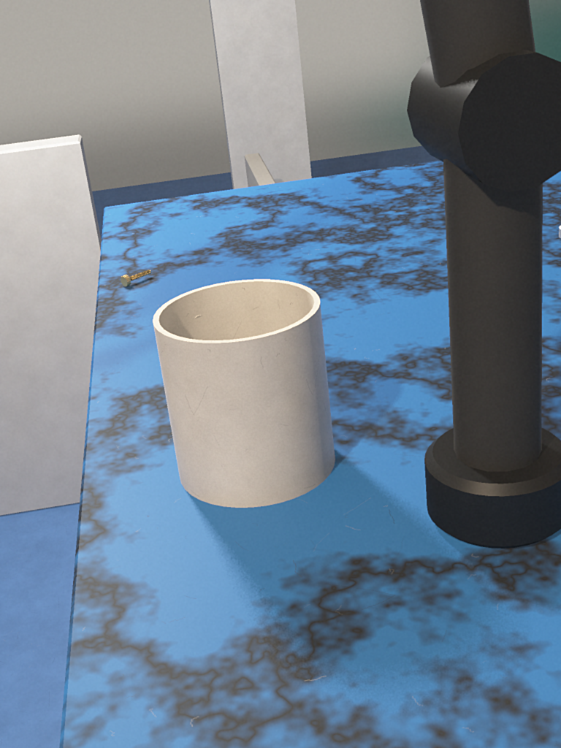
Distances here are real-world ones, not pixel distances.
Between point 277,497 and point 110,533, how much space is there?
0.087 meters

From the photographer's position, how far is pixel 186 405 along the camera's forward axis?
50.7cm

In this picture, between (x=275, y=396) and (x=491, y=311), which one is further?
(x=275, y=396)

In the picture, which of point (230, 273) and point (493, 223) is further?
point (230, 273)

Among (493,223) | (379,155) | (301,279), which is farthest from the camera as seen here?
(379,155)

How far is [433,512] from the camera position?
0.480 m

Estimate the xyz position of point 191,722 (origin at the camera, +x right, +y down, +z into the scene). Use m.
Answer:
(-0.034, 0.134, 0.386)

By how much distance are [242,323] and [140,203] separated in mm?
576

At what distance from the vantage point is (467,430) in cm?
45.9

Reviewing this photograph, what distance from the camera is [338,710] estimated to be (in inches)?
15.10

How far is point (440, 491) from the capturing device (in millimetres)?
467

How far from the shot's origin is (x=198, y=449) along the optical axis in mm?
515

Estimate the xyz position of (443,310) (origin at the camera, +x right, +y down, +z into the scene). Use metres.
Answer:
(0.119, -0.047, 0.734)

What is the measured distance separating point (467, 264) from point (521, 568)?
0.139m

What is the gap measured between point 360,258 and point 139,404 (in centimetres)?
29.2

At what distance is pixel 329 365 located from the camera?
0.668 metres

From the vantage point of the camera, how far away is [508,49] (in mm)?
382
